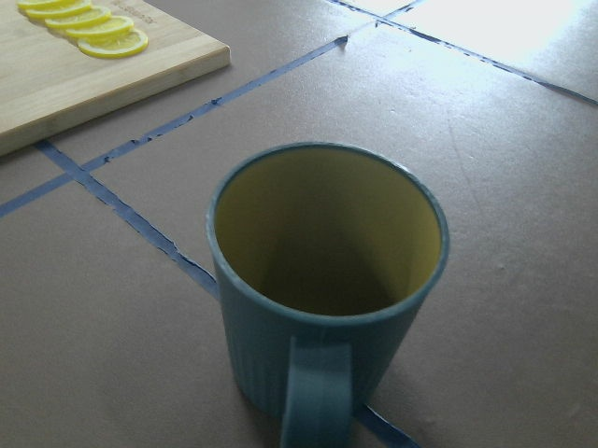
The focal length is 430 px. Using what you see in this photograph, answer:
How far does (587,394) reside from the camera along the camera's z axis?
0.213 meters

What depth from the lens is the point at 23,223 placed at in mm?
261

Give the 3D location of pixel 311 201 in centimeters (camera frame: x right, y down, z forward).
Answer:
(0.5, -1.1, 19.1)

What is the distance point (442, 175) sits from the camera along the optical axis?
32.4 cm

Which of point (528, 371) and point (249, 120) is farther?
point (249, 120)

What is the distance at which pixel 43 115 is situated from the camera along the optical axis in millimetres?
311

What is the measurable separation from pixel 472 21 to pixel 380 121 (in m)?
0.285

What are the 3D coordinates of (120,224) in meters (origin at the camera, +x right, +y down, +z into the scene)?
(-0.110, -0.001, 0.267)

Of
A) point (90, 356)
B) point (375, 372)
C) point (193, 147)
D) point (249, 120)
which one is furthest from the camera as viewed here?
point (249, 120)

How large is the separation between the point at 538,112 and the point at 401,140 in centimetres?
14.8

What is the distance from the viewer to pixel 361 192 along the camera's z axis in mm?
184

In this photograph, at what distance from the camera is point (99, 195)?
0.282 meters

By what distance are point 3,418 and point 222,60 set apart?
329 millimetres

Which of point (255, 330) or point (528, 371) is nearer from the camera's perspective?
point (255, 330)

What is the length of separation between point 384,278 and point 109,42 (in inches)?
13.34

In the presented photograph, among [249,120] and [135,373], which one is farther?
[249,120]

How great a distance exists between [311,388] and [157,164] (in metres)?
0.232

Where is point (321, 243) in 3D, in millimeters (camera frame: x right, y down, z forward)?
(11, 8, 206)

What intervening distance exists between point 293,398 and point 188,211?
0.601 feet

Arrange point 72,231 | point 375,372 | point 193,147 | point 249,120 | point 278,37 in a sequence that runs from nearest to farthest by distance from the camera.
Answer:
point 375,372
point 72,231
point 193,147
point 249,120
point 278,37

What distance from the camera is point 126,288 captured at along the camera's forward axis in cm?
23.6

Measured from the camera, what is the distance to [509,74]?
0.446 meters

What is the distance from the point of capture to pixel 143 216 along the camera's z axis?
0.896 feet
